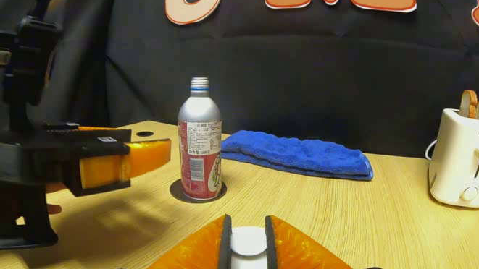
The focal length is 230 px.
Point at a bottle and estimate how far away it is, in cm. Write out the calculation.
Pixel: (200, 113)
Edge pixels: (179, 139), (220, 138)
Size in pixels = √((220 − 179)² + (139 − 138)²) = 41 px
Actual size ≈ 5.8 cm
Distance = focal length × actual size / size in pixels = 230 × 5.8 / 41 = 32.5 cm
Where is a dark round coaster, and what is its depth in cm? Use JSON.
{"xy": [177, 191], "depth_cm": 34.9}
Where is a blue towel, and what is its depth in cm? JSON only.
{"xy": [303, 157], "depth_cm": 44.7}
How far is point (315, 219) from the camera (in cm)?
27.7
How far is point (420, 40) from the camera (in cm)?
35.7
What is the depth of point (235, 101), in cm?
65.0
